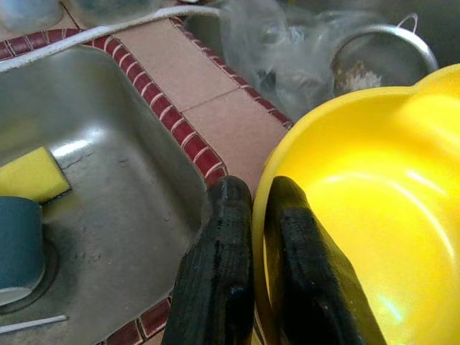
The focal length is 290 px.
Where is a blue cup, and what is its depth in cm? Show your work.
Position in the image: (21, 236)
Endpoints: (22, 198), (22, 297)
Size in the image = 297 - 198 = 99 px
Physical size: about 10.3 cm
Depth = focal length * physical size / size in the image = 290 * 10.3 / 99 = 30.2 cm
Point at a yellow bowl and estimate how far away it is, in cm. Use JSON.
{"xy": [372, 157], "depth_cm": 13.9}
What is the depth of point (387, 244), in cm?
13.5
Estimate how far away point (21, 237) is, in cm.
29.7
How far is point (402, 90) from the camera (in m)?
0.11
